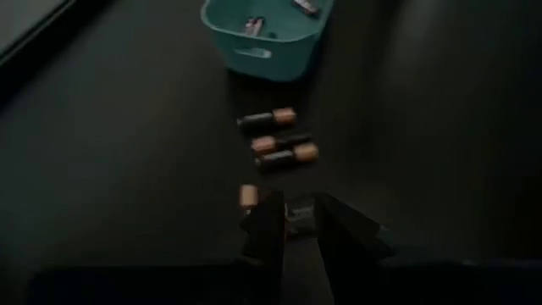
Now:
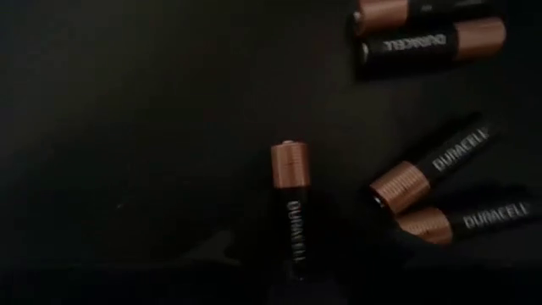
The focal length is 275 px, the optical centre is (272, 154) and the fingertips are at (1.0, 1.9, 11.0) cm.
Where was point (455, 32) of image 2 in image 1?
[294, 150]
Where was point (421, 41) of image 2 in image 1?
[281, 154]
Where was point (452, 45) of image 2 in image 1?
[295, 155]
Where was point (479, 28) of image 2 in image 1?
[304, 147]
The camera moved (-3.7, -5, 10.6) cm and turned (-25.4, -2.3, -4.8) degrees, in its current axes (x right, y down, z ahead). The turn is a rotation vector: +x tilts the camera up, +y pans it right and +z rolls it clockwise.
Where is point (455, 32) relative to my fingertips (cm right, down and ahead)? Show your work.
Same point in image 1: (294, 150)
Lens distortion: small
Corrected for the turn = (294, 150) rotated by (25.4, 2.3, 4.8) degrees = (314, 21)
Parallax in x = 314 - 455 = -141 px
Pixels from centre = 314 - 272 = 42 px
Depth = (focal length × move right - pixels from centre × move ahead) / parallax = (275 × (-3.7) - 42 × 10.6) / (-141) = (-1017.5 - 445.2) / (-141) = -1462.7 / (-141) = 10.4 cm
Right of the camera = (x - centre x) × depth / focal length = (455 - 272) × 10.4 / 275 = 6.9 cm
Down from the camera = (y - centre y) × depth / focal length = (32 - 154) × 10.4 / 275 = -4.6 cm
From the fingertips = (right, down, depth) - fingertips = (6.9, -4.6, 10.4) - (1.0, 1.9, 11.0) = (5.9, -6.5, -0.6) cm
Between the fingers? no
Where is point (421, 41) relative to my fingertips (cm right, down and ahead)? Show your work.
Same point in image 1: (281, 154)
Lens distortion: small
Corrected for the turn = (281, 154) rotated by (25.4, 2.3, 4.8) degrees = (299, 25)
Parallax in x = 299 - 421 = -122 px
Pixels from centre = 299 - 272 = 27 px
Depth = (focal length × move right - pixels from centre × move ahead) / parallax = (275 × (-3.7) - 27 × 10.6) / (-122) = (-1017.5 - 286.2) / (-122) = -1303.7 / (-122) = 10.7 cm
Right of the camera = (x - centre x) × depth / focal length = (421 - 272) × 10.7 / 275 = 5.8 cm
Down from the camera = (y - centre y) × depth / focal length = (41 - 154) × 10.7 / 275 = -4.4 cm
From the fingertips = (right, down, depth) - fingertips = (5.8, -4.4, 10.7) - (1.0, 1.9, 11.0) = (4.8, -6.3, -0.3) cm
Between the fingers? no
